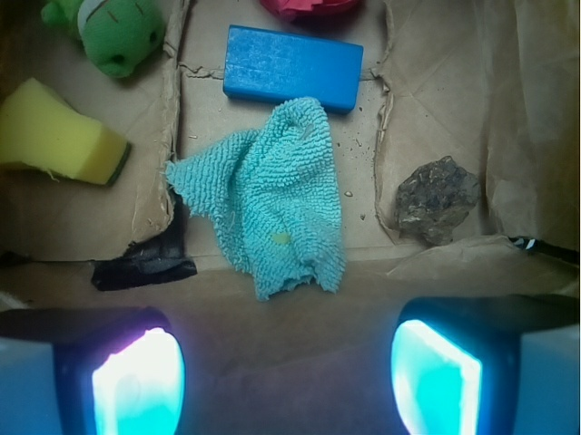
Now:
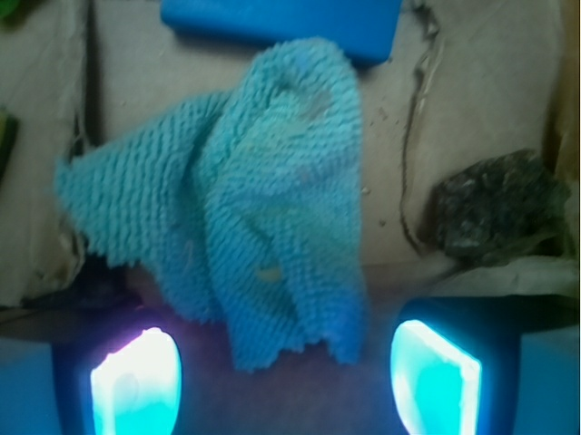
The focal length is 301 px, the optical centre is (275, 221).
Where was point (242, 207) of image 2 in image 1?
[265, 198]
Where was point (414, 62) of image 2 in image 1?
[377, 110]
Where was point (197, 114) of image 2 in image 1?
[241, 140]
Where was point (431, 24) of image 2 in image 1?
[384, 86]
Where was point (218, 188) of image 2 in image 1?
[251, 184]
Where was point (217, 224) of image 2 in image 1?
[249, 206]
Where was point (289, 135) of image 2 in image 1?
[292, 149]
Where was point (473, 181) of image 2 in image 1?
[416, 180]
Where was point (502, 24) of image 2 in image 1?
[439, 81]
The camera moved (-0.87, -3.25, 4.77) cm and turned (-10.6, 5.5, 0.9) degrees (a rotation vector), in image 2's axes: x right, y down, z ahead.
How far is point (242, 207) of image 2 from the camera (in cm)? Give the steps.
Same point in image 1: (265, 198)
Lens distortion: small
Without the rotation = (265, 198) rotated by (10.6, -5.5, -0.9) degrees = (234, 140)
Parallax in y = 140 − 207 = -67 px
Pixels from centre = 140 − 221 = -81 px
Depth = (focal length × move down − pixels from centre × move ahead) ÷ parallax = (301 × (-3.25) − (-81) × 4.77) ÷ (-67) = (-978.25 − (-386.37)) ÷ (-67) = -591.88 ÷ (-67) = 8.8 cm
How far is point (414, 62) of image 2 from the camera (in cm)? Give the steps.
Same point in image 1: (377, 110)
Lens distortion: too large to triangulate
Estimated depth ≈ 9.4 cm
